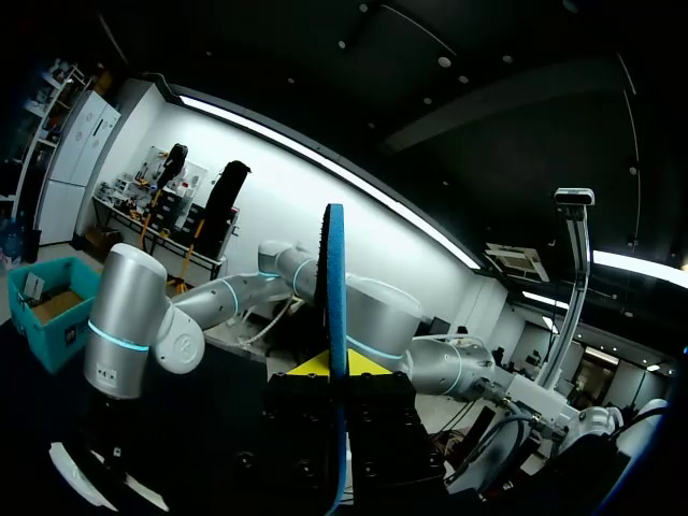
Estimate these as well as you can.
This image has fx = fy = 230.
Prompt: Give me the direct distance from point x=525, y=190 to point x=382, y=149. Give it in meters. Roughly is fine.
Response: about 2.06 meters

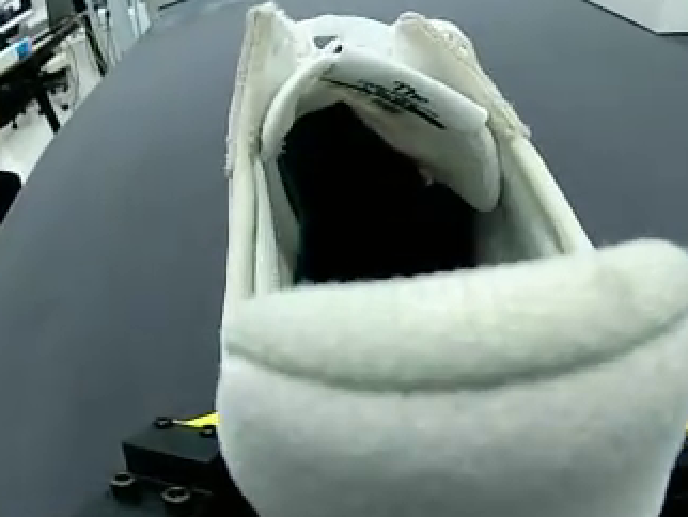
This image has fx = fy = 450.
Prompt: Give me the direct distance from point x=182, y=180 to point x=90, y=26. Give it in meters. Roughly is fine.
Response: about 2.06 meters

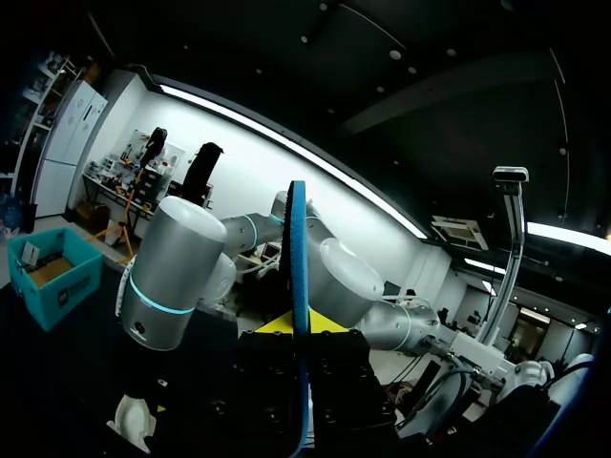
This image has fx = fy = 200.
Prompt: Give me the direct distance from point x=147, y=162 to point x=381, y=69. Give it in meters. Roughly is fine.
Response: about 2.93 meters

